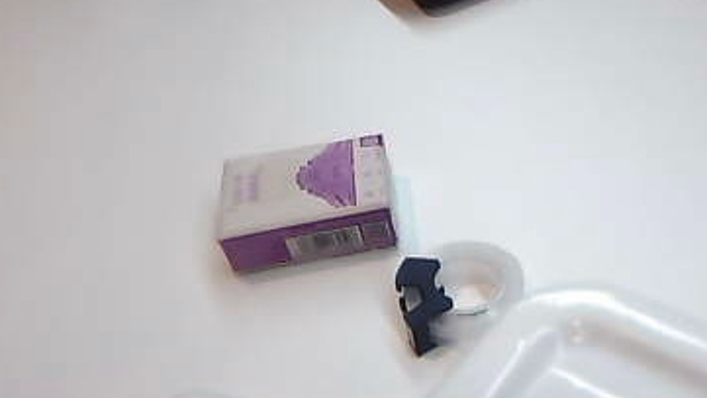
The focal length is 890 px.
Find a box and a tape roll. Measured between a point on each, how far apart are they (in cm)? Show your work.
Box: at (314, 202), depth ≈ 37.5 cm
Tape roll: at (480, 275), depth ≈ 35.9 cm
Gap in the image plane ≈ 7.6 cm
Depth gap = 37.5 - 35.9 = 1.6 cm
Total distance = √(gap in the image plane² + depth gap²) = √(7.6² + 1.6²) = 7.8 cm
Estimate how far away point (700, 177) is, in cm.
39.8
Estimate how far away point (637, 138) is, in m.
0.423
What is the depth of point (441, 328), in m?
0.341
